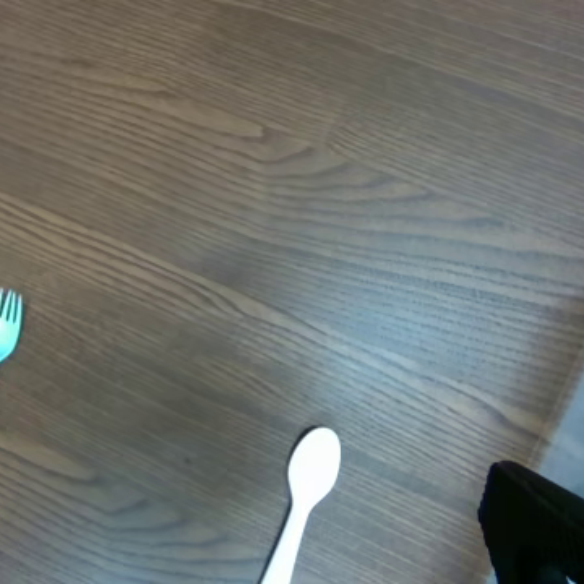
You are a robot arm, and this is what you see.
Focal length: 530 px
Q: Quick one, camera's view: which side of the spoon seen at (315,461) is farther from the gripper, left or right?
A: right
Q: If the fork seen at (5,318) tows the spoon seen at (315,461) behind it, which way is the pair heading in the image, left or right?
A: left
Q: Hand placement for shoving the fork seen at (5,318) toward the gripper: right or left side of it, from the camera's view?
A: left
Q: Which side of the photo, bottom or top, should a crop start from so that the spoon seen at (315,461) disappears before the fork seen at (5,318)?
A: bottom
